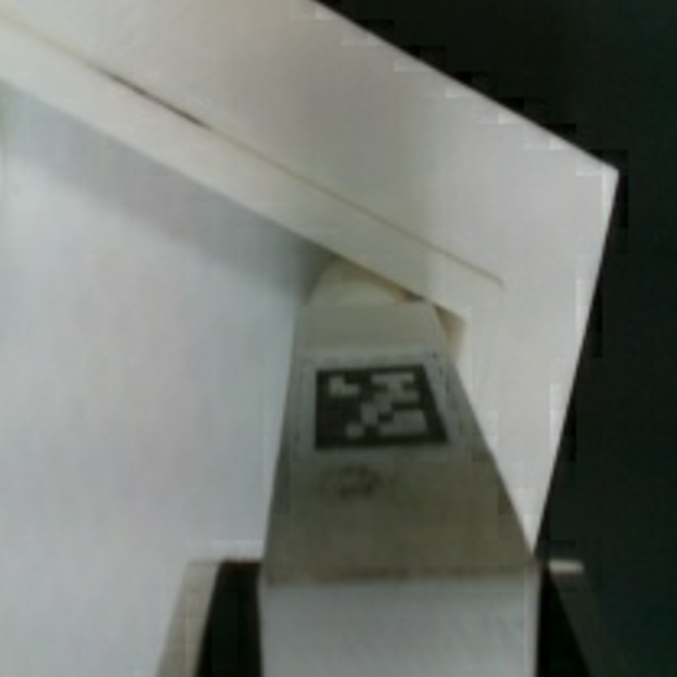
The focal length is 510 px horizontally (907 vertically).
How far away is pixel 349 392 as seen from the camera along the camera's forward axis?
0.08 meters

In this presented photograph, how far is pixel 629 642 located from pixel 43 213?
18.6 centimetres

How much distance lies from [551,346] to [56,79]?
113mm

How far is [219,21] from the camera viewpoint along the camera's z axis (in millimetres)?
106

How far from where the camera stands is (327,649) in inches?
2.37

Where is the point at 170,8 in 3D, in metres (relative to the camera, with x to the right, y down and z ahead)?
(-0.034, -0.038, 0.106)

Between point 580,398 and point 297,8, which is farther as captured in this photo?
point 580,398

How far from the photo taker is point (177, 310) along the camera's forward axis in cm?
14.3

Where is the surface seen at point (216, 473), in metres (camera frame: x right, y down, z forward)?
(-0.036, 0.022, 0.151)

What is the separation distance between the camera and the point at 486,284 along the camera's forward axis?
11.5 cm

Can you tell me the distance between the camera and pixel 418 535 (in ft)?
0.20

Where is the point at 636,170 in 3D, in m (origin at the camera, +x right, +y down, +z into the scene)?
(0.081, -0.026, 0.138)

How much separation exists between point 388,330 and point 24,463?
114mm

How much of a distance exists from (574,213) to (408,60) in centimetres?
4.1

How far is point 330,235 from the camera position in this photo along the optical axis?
11.4 centimetres

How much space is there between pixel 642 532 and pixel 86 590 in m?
0.17

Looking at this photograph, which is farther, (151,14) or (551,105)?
(551,105)

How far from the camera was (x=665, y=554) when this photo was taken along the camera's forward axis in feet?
0.51

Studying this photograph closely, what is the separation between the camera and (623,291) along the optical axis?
14.4 cm

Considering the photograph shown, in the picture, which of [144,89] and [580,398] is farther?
[580,398]
